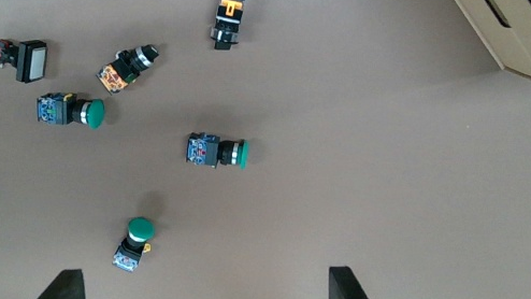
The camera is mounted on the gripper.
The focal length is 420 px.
[request] How much do the fingers need to go left or right to get in line with the green push-buttons near 70,110? Tell me briefly.
[reply] Just about 197 mm left.
[request] Would a 600 mm advance of the TCP along its approach vector fall short of the green push-buttons near 70,110? True or false?
[reply] false
